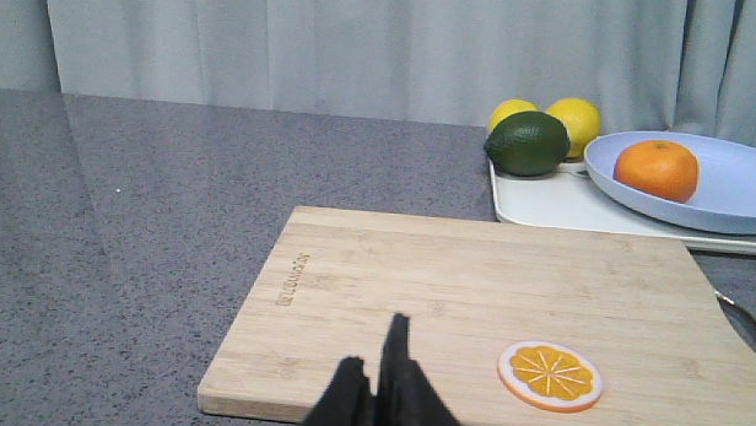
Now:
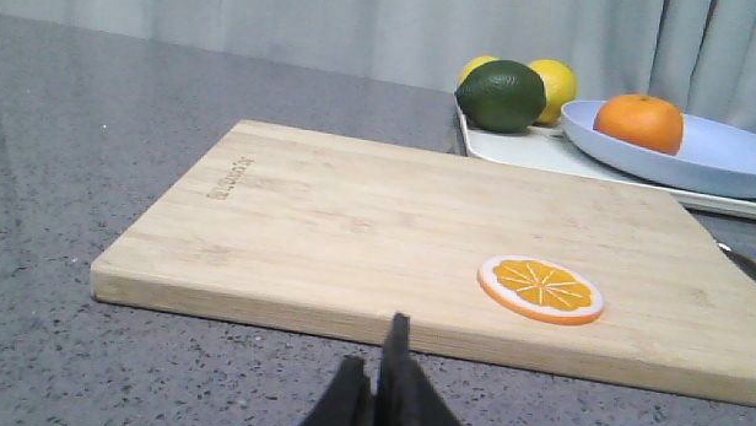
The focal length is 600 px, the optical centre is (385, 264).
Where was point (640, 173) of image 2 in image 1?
[658, 216]
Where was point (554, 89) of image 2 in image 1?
[577, 129]
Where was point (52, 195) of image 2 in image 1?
[155, 308]
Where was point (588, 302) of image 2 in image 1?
[589, 388]
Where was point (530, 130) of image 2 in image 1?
[558, 169]
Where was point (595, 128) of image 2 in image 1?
[615, 177]
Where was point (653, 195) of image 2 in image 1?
[665, 248]
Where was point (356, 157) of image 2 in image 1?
[395, 238]
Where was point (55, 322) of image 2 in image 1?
out of view
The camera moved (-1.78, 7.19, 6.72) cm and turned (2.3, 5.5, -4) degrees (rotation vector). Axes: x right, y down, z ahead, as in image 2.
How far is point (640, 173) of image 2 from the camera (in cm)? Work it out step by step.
Match in image 1: (658, 216)
Lens distortion: small
Without the rotation = (658, 216) rotated by (-2.3, -5.5, 4) degrees = (593, 258)
Disparity in y = 258 - 173 = 85 px
Pixels from centre = 258 - 264 = -6 px
Depth = (focal length * move down - pixels from centre * move ahead) / disparity = (600 * 7.19 - (-6) * 6.72) / 85 = (4314 - (-40.32)) / 85 = 4354.32 / 85 = 51.2 cm
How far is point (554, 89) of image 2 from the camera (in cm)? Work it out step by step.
Match in image 1: (577, 129)
Lens distortion: small
Without the rotation = (577, 129) rotated by (-2.3, -5.5, 4) degrees = (522, 168)
Disparity in y = 168 - 89 = 79 px
Pixels from centre = 168 - 264 = -96 px
Depth = (focal length * move down - pixels from centre * move ahead) / disparity = (600 * 7.19 - (-96) * 6.72) / 79 = (4314 - (-645.12)) / 79 = 4959.12 / 79 = 62.8 cm
